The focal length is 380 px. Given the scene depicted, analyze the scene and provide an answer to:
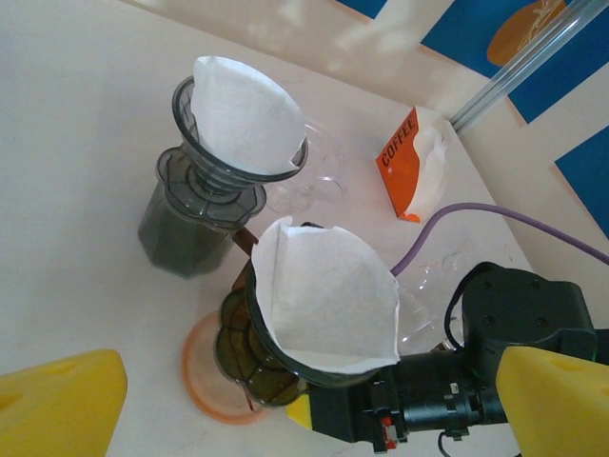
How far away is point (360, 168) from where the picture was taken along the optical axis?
0.63 metres

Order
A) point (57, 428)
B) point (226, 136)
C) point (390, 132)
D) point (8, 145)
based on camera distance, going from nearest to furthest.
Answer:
point (57, 428)
point (226, 136)
point (8, 145)
point (390, 132)

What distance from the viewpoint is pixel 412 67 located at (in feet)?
2.65

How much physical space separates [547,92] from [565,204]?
0.837 ft

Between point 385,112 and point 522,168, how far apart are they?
0.35 metres

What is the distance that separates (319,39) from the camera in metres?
0.70

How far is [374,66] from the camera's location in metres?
0.78

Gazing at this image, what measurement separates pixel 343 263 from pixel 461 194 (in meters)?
0.62

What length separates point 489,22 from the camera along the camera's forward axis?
0.76 meters

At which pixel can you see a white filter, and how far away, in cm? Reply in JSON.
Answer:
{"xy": [243, 109], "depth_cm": 27.8}

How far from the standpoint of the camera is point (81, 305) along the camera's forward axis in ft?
1.02

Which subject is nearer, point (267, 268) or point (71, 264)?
point (267, 268)

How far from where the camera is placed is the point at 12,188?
1.095 ft

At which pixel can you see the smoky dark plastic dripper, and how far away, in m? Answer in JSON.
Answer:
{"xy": [250, 308], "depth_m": 0.199}

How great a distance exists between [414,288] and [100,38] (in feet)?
1.79

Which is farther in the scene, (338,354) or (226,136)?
(226,136)

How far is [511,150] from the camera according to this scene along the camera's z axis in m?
0.88

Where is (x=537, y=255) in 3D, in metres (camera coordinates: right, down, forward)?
(0.505, 0.060, 0.806)

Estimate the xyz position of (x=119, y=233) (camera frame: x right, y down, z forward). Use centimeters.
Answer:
(-18.0, 0.6, 36.1)
